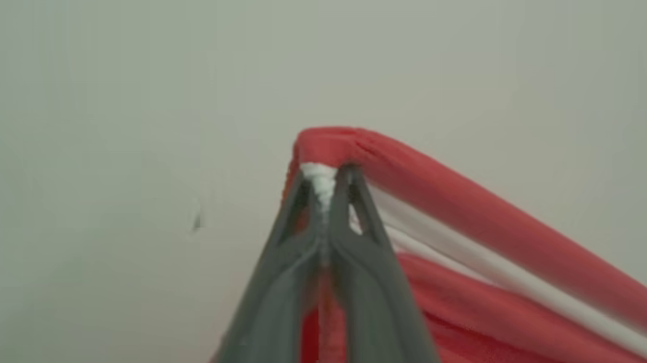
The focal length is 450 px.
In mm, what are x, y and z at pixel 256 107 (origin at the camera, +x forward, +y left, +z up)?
(335, 50, 56)

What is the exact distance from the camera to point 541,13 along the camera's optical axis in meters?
0.37

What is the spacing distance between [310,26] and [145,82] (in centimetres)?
12.6

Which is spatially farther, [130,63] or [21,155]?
[130,63]

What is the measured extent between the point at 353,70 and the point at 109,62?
6.87 inches

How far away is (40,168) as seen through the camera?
0.20m

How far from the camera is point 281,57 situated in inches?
13.04

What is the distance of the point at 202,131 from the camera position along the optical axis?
32.2 cm

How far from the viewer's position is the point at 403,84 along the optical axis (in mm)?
360

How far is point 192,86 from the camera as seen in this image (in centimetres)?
31.2

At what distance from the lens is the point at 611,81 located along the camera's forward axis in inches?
15.71

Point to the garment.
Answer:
(512, 340)

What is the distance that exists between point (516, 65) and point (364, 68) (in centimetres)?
13.9

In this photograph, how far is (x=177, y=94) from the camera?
1.008 feet

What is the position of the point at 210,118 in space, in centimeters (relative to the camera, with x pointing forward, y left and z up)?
(32.3, 8.1, 4.6)

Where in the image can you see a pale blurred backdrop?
(5, 0)
